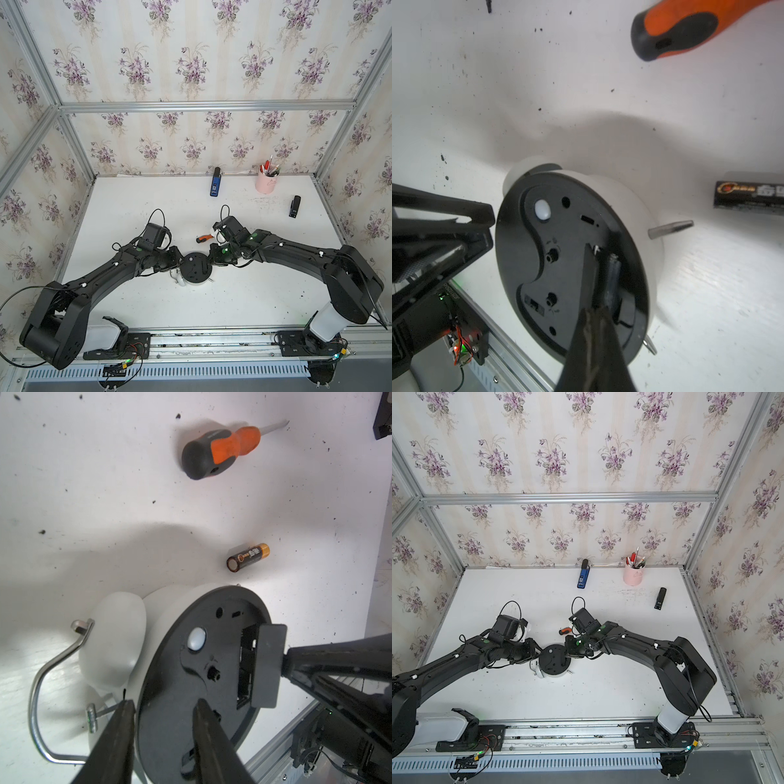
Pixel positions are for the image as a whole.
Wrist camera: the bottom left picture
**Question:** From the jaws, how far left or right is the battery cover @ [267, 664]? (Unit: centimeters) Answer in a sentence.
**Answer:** The sideways correction needed to align the end effector with the battery cover @ [267, 664] is 6.5 cm to the right.

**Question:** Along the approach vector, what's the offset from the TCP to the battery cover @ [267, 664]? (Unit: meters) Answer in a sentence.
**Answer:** The fingertips would come level with the battery cover @ [267, 664] after a forward move of 0.041 m.

